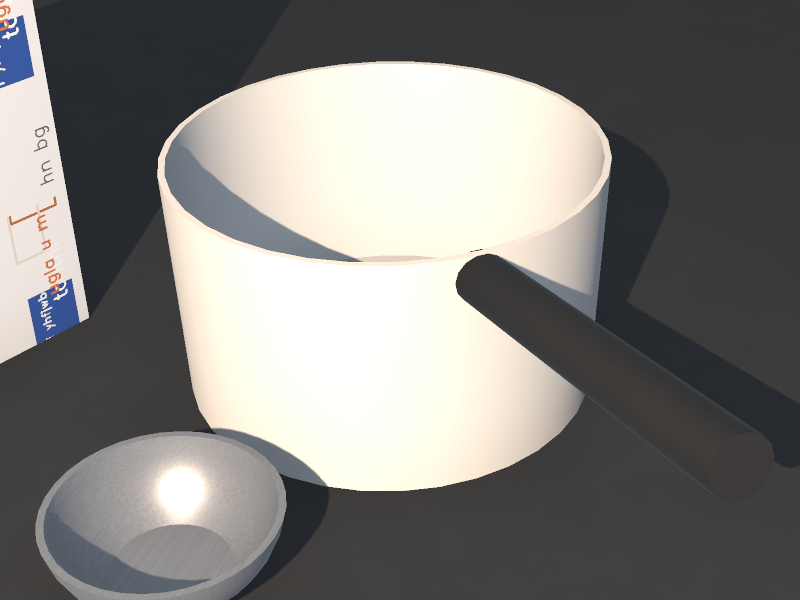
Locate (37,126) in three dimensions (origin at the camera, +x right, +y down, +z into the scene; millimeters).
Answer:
(-170, -81, 617)

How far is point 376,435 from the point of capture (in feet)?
1.799

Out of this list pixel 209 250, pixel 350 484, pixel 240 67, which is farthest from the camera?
pixel 240 67

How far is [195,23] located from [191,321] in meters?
0.517

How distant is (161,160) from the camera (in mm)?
580

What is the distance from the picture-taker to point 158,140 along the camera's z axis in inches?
33.88

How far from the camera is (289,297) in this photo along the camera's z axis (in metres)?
0.517

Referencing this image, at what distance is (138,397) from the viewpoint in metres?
0.626

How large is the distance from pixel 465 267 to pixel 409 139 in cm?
19.6

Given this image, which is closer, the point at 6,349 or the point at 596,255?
the point at 596,255

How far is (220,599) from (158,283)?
265mm

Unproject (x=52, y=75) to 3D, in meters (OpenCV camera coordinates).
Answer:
(-0.252, -0.163, 0.955)

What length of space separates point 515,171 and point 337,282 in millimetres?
191

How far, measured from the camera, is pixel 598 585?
0.516 m

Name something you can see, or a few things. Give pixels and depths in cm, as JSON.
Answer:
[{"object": "bowl", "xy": [162, 519], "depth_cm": 54.5}]

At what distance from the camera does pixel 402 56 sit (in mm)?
971

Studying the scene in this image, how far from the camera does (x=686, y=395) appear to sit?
0.387m

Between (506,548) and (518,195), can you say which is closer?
(506,548)
